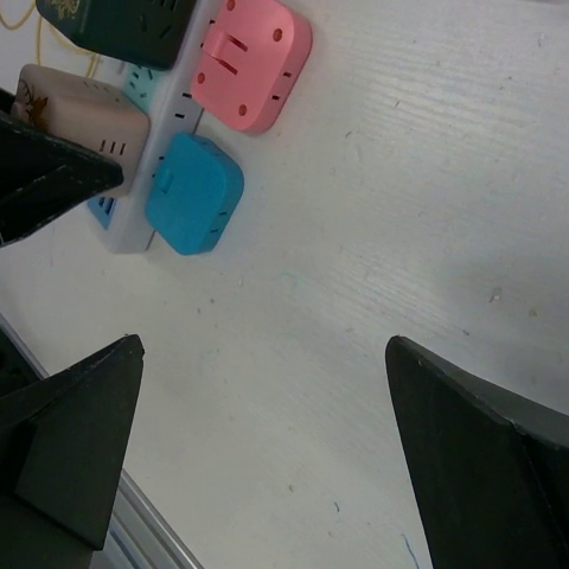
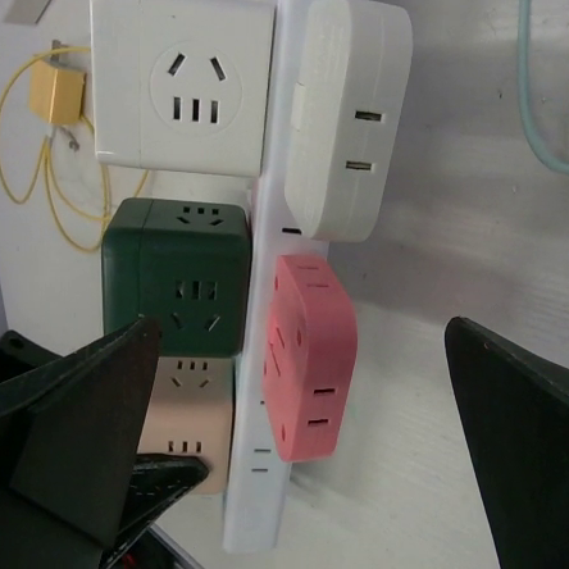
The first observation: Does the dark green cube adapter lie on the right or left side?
left
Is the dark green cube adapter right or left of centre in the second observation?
left
